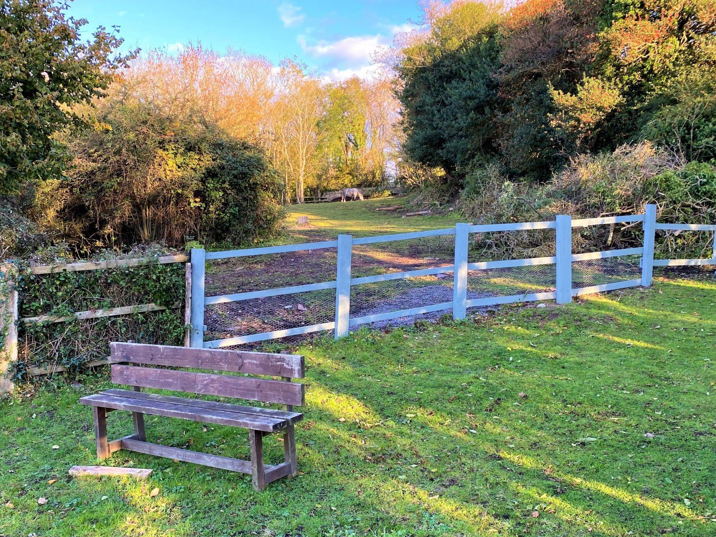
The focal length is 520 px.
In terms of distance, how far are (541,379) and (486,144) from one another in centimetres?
2159

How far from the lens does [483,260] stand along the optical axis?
43.2 ft

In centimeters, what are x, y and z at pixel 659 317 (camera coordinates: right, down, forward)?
(440, 73, 792)

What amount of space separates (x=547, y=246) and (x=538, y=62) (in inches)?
416

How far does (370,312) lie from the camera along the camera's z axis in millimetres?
8174

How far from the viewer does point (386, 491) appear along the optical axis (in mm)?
3497

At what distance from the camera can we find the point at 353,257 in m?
13.9

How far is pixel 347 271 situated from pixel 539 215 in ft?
27.2

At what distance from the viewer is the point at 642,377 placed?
18.6 ft

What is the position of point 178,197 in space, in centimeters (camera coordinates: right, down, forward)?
(-499, -198, 1435)

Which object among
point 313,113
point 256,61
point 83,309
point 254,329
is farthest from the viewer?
point 313,113

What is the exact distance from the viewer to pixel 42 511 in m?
3.24

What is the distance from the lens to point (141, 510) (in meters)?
3.26

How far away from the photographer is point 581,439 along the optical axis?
168 inches

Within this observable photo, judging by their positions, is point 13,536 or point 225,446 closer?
point 13,536

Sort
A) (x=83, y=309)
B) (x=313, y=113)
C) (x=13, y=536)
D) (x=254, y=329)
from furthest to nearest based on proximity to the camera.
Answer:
(x=313, y=113) > (x=254, y=329) > (x=83, y=309) > (x=13, y=536)

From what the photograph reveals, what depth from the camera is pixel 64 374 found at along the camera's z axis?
5445 mm

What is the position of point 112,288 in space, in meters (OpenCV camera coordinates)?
(-2.72, 0.22, 5.65)

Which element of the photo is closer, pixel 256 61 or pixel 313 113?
pixel 256 61

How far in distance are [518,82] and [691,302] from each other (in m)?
15.6

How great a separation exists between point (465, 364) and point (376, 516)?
10.6ft

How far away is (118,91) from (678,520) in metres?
15.7

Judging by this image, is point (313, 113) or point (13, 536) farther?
point (313, 113)
